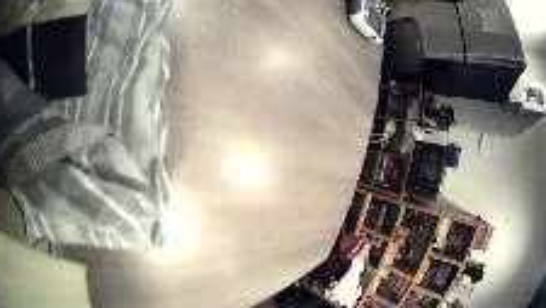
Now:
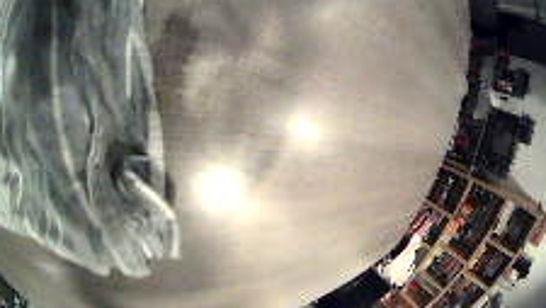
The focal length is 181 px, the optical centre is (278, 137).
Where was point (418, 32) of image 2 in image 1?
[320, 95]
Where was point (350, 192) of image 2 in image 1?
[273, 198]
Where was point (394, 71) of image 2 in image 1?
[298, 121]
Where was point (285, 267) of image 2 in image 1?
[231, 256]
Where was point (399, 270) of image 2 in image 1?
[346, 292]
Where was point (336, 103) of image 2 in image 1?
[259, 139]
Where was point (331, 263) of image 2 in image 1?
[267, 259]
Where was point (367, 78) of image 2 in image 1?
[279, 126]
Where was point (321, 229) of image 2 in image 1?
[255, 224]
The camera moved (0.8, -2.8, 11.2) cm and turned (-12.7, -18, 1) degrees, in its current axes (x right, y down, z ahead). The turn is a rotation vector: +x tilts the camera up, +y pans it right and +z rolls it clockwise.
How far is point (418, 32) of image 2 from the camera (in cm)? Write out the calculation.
Match in image 1: (320, 95)
Lens distortion: too large to triangulate
Estimated depth ≈ 16.7 cm
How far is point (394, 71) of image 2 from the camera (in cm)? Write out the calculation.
Match in image 1: (298, 121)
Lens distortion: too large to triangulate
Estimated depth ≈ 16.4 cm
